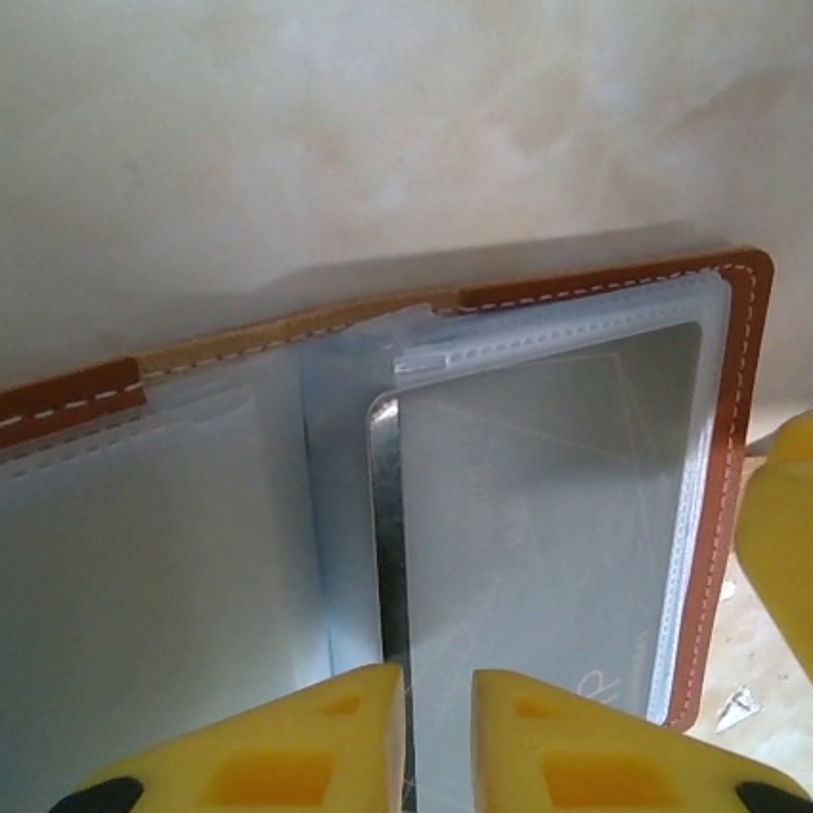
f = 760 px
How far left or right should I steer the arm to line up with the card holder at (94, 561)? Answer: left 41 mm
